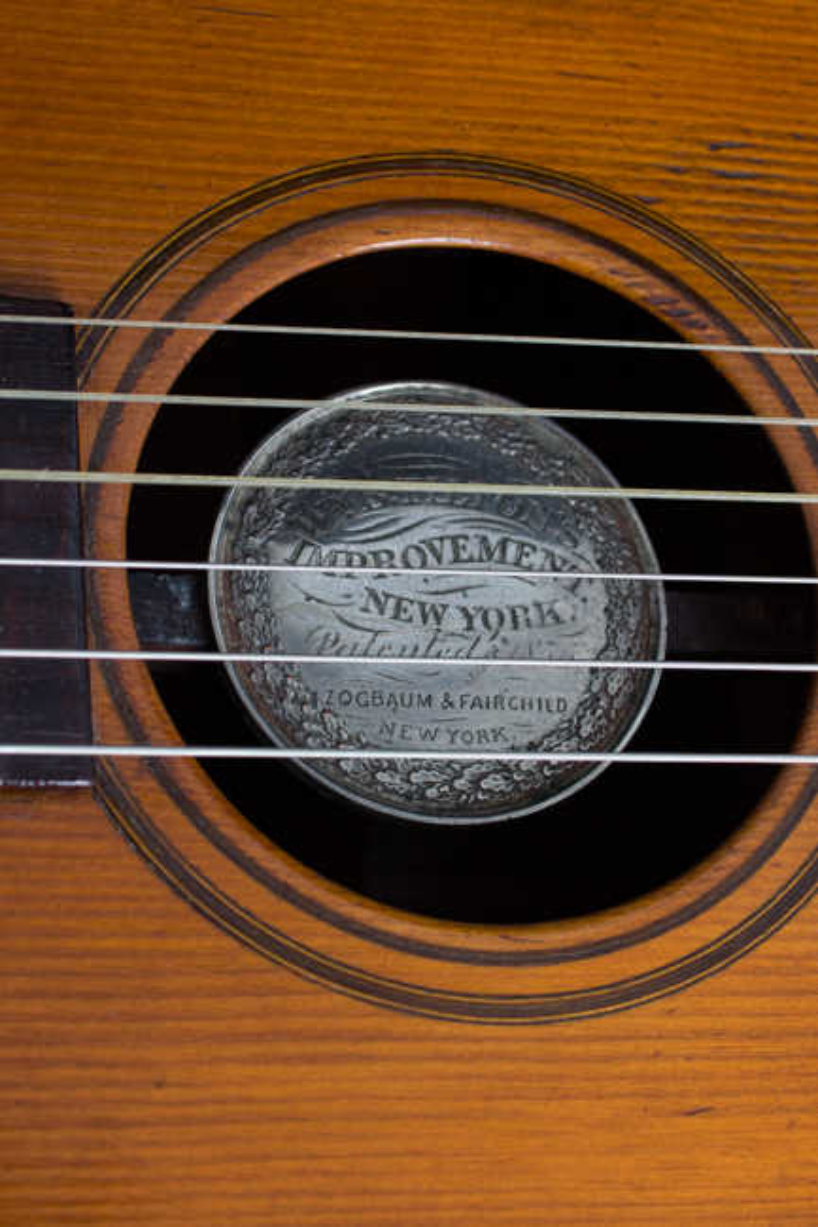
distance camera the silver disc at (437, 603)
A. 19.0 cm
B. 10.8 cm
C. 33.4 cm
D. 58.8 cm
A
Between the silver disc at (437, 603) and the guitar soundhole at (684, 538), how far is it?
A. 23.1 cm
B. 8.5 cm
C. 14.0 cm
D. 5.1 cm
D
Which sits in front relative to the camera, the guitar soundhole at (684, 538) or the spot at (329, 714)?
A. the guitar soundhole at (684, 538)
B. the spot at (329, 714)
B
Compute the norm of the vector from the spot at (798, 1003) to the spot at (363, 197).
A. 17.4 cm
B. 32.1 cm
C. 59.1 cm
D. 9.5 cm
D
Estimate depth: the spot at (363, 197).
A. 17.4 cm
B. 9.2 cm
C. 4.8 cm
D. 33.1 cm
A
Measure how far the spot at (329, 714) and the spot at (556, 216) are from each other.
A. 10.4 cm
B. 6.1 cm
B
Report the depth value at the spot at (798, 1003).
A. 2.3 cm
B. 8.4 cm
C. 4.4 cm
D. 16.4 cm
D
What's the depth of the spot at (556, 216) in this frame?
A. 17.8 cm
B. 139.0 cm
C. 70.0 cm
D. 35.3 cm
A
